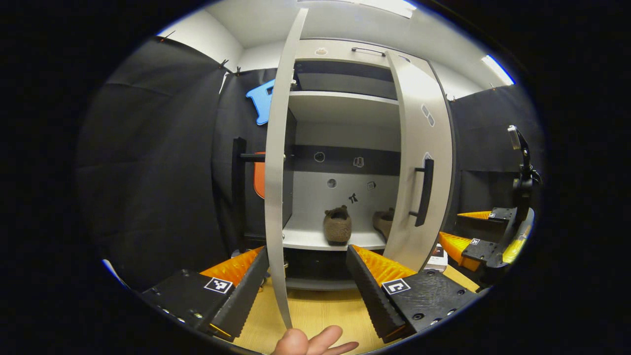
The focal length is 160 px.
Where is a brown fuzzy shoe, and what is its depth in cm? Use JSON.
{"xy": [333, 230], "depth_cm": 42.0}
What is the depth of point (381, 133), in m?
0.621
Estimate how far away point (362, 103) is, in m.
0.385
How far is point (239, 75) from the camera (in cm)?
98.4
